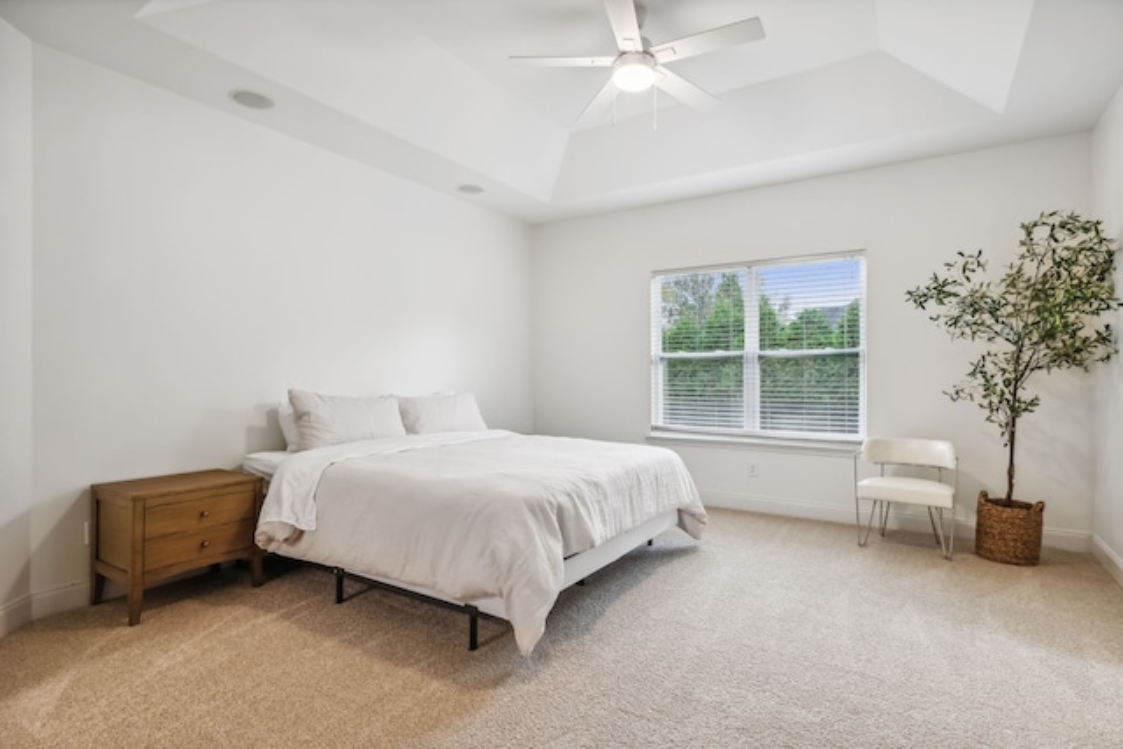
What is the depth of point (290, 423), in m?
3.54
